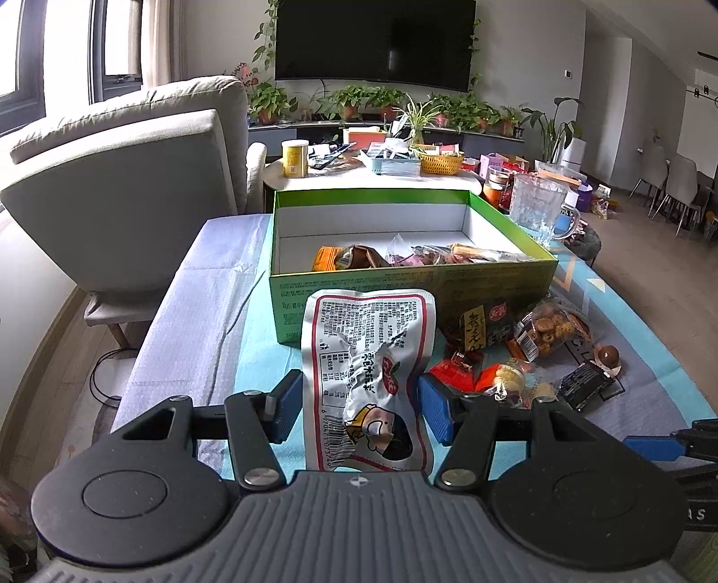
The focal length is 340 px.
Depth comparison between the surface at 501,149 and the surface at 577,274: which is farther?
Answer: the surface at 501,149
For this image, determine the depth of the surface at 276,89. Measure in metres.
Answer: 2.033 metres
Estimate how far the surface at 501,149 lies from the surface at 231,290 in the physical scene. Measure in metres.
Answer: 2.966 metres
